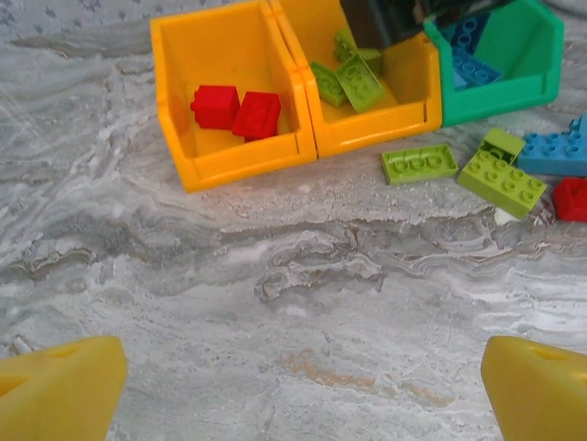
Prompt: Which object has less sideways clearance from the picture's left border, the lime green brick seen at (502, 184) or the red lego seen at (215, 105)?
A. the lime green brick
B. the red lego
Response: B.

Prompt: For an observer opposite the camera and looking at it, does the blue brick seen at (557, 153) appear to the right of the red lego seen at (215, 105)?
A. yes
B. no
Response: B.

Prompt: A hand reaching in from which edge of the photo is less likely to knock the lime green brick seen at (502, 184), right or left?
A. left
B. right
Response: A.

